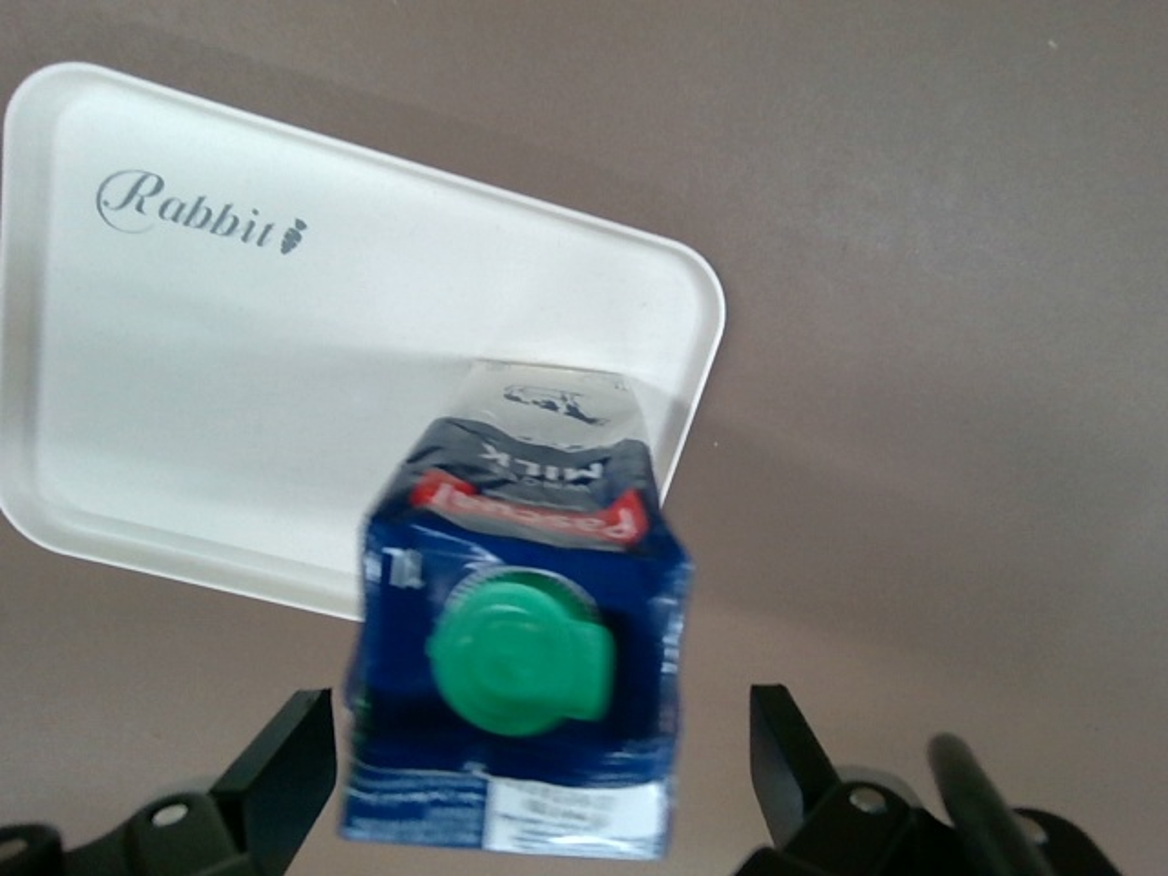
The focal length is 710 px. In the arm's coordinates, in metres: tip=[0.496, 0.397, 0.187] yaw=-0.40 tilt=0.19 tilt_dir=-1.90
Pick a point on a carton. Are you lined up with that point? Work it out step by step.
Carton: at (519, 641)
Going straight down, the gripper lands at: (542, 697)
Error right in the picture: about -0.002 m
Error up in the picture: about 0.026 m
Picture right, in the arm's axes = (cos(yaw), sin(yaw)) = (cos(-0.40), sin(-0.40)) = (0.921, -0.389)
Picture up, in the arm's axes = (-sin(yaw), cos(yaw)) = (0.389, 0.921)
Move = error right * picture right + error up * picture up = -0.002 * (0.921, -0.389) + 0.026 * (0.389, 0.921) = (0.008, 0.025) m
Target = tip + move = (0.496, 0.397) + (0.008, 0.025) = (0.504, 0.422) m
Distance to move = sqrt(0.008^2 + 0.025^2) = 0.026 m
Lined up (within 0.02 m)? 0.026 >= 0.02, so no
